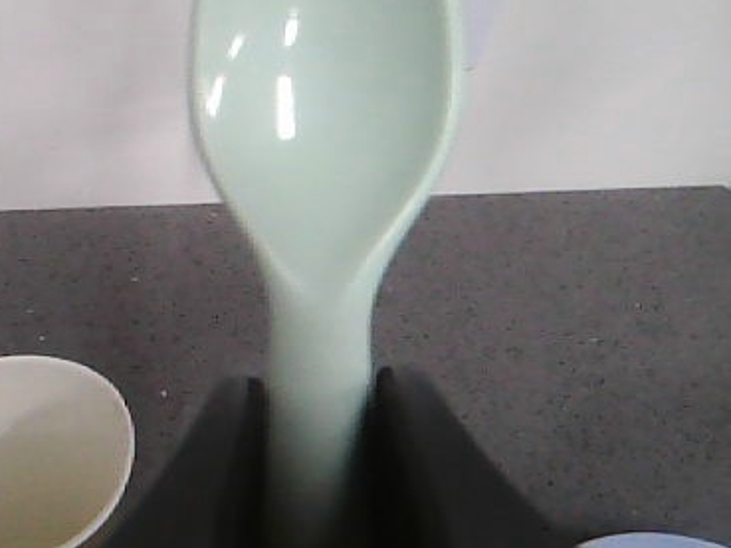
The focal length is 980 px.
What's the distance to the mint-green spoon at (325, 78) from the camera position? [cm] Roughly is fine.
=> It's 13 centimeters away.
Tell which is farther away: the cup at (6, 463) or the point at (464, 323).
=> I think the point at (464, 323).
i need the depth for the point at (355, 238)
[cm] Roughly is fine.
=> About 12 centimeters.
What's the distance to the point at (125, 547) from the camera position? [cm] Roughly is fine.
=> 8 centimeters from the camera.
Where along the depth axis is the point at (367, 400), counting from the camera? [cm] Roughly is fine.
=> That's 11 centimeters.
Can you measure the point at (464, 323) to the mint-green spoon at (325, 78)? [cm] Roughly is fine.
=> I'd say 51 centimeters.
what is distance of the point at (179, 309) to the camera
[cm] Roughly is fine.
=> About 59 centimeters from the camera.
